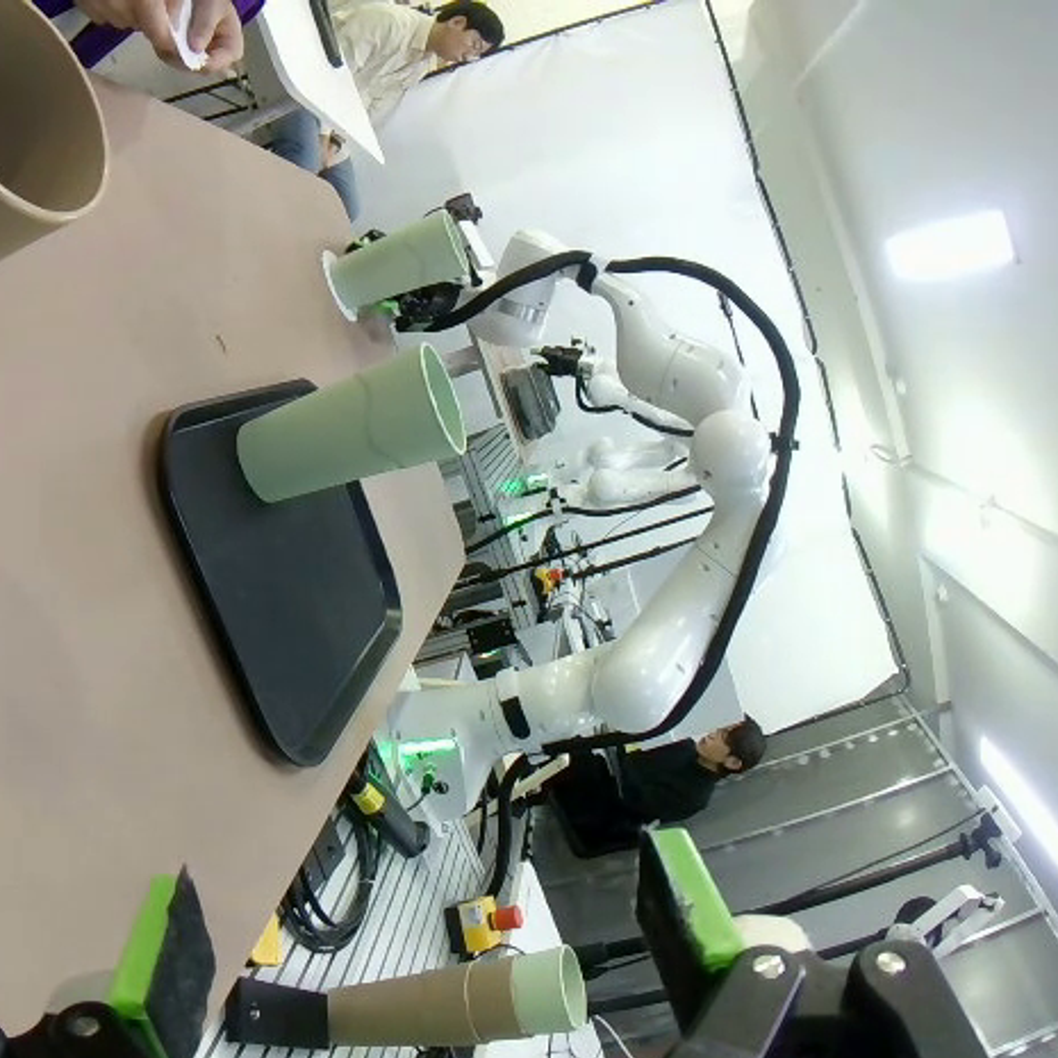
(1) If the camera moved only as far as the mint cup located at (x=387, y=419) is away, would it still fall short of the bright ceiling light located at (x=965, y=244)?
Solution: yes
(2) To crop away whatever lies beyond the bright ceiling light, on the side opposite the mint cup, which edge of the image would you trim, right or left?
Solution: right
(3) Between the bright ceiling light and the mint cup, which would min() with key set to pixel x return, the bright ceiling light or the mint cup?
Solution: the mint cup
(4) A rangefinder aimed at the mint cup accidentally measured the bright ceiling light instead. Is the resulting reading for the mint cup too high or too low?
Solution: too high
